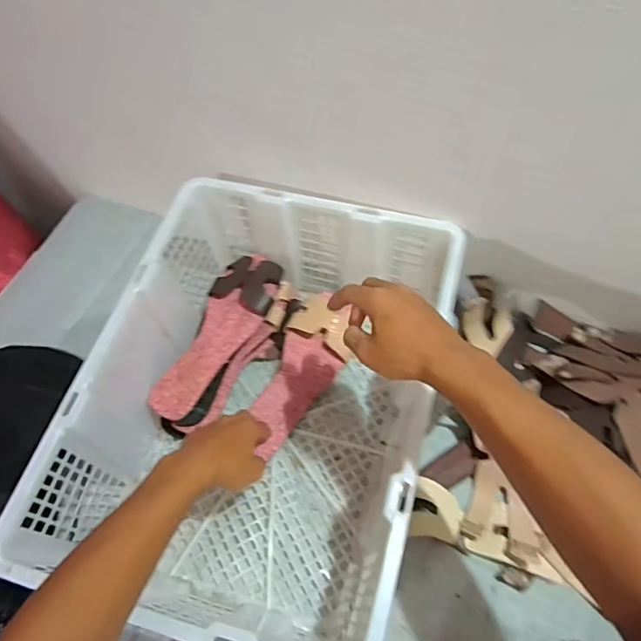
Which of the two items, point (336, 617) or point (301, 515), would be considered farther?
point (301, 515)

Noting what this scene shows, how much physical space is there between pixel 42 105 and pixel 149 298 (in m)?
0.468

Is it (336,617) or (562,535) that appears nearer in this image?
(562,535)

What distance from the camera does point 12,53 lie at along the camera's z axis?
2.665ft

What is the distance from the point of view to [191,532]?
23.76 inches

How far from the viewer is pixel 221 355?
65.7 centimetres

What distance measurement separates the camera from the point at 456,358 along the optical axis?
0.403 m

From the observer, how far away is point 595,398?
564 millimetres

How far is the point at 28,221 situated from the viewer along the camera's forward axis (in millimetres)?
903

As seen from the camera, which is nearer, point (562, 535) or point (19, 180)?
point (562, 535)

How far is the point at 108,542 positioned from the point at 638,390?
533 millimetres

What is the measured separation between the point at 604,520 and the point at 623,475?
0.031 meters

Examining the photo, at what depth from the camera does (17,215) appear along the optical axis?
88.8 centimetres

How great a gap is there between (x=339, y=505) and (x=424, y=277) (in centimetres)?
31.0

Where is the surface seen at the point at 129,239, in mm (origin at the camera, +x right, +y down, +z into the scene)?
(-284, -120, 797)

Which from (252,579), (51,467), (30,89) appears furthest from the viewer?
(30,89)

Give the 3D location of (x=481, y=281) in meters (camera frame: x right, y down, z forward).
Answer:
(0.206, -0.050, 0.678)

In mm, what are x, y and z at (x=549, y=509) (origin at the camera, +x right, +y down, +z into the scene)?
(146, 120, 333)

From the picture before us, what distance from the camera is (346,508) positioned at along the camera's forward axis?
615mm

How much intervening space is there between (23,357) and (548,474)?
24.11 inches

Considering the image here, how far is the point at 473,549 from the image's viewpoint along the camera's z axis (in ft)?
1.901

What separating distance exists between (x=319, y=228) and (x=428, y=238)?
0.482ft

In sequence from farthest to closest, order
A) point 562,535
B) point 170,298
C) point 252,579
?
point 170,298 → point 252,579 → point 562,535
